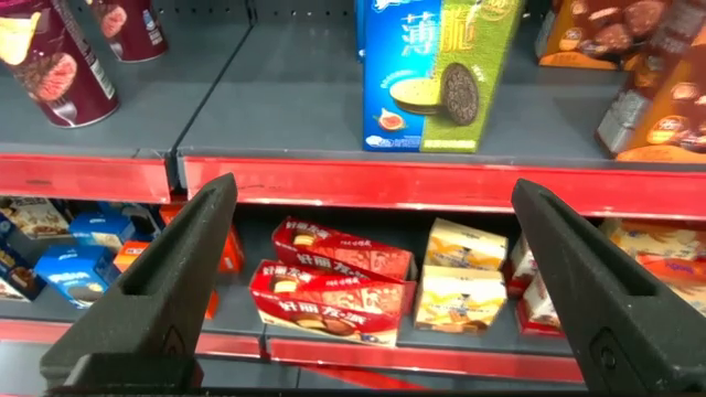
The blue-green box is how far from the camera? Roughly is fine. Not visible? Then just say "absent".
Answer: 10 in
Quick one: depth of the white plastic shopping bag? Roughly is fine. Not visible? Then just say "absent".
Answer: absent
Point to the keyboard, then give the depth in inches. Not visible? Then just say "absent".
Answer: absent
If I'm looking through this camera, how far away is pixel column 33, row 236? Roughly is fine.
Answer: 30 in
